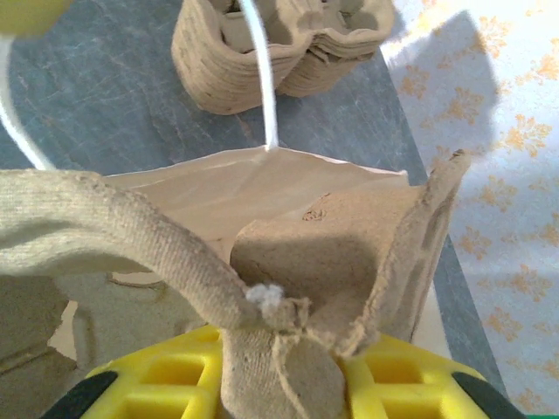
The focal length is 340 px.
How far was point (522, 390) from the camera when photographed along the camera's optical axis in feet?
1.87

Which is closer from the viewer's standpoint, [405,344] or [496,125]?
[405,344]

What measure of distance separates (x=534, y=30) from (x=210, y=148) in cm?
42.5

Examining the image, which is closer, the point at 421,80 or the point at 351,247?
the point at 351,247

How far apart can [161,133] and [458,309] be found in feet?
1.75

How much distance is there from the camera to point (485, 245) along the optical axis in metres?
0.55

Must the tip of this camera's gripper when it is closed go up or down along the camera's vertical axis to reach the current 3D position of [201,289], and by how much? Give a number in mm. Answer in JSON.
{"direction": "up", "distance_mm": 22}

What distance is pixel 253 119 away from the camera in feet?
1.45

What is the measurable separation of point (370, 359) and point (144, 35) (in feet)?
1.42

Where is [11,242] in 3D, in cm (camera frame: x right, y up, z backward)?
(-5.0, -0.7, -6.2)

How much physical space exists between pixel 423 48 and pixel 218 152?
1.223 ft

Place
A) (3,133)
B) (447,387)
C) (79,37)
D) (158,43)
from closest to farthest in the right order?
(447,387)
(3,133)
(79,37)
(158,43)

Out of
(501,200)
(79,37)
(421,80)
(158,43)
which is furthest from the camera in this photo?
(421,80)

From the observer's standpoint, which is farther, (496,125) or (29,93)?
(496,125)

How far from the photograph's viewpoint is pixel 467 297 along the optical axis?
0.58 m

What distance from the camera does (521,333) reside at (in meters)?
0.54

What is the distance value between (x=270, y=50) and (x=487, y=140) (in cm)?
37.8

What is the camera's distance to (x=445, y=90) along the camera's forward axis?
527 mm

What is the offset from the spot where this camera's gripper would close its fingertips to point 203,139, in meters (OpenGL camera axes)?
(-0.095, 0.115, -0.311)

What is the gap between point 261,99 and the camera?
1.267 feet

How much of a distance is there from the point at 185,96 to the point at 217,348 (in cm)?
38.2

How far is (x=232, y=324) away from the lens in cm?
5.4

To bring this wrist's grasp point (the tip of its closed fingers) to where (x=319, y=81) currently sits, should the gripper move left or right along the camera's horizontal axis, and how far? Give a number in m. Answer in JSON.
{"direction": "right", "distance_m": 0.043}

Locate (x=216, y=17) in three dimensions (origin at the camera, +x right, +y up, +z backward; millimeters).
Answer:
(-55, 155, -278)

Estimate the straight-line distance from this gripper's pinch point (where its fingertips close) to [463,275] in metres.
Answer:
0.59

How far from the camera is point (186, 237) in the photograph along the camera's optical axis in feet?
0.18

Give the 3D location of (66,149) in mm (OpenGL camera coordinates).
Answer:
(-213, 56, -334)
